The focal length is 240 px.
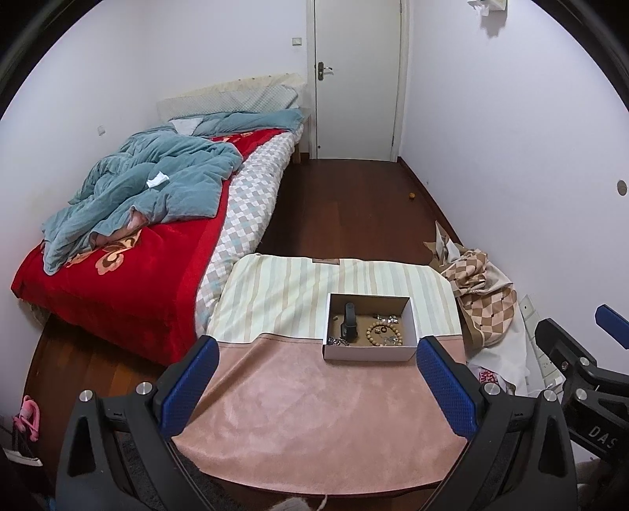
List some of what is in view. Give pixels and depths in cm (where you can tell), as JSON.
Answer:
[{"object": "black watch-like band", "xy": [349, 322]}, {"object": "wooden bead bracelet", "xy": [383, 334]}, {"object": "blue quilt", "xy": [190, 186], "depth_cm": 74.1}, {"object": "white door", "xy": [356, 79], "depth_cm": 170.9}, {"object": "small open cardboard box", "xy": [370, 353], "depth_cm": 42.4}]

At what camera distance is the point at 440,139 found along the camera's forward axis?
4.530ft

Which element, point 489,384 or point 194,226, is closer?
point 489,384

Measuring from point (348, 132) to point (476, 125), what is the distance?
1.44m

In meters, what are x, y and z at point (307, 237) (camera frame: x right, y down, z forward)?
(-0.054, -0.176, 1.441)

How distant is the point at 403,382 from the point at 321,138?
2334mm

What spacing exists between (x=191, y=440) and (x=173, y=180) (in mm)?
854

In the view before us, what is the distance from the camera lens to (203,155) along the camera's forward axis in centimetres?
92.5

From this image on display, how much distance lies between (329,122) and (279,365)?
2.28 meters

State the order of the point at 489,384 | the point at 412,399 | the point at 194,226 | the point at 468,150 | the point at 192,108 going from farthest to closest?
the point at 192,108, the point at 468,150, the point at 194,226, the point at 412,399, the point at 489,384

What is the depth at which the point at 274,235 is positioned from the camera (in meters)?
1.45

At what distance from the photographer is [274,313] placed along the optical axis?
53.6cm

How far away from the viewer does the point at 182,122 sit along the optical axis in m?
1.71

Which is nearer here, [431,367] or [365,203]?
[431,367]

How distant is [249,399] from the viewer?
1.299ft

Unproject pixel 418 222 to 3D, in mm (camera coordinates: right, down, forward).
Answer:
(718, -311, 1567)

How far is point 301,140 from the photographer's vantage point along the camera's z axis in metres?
2.20

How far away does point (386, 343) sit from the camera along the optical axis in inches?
18.88
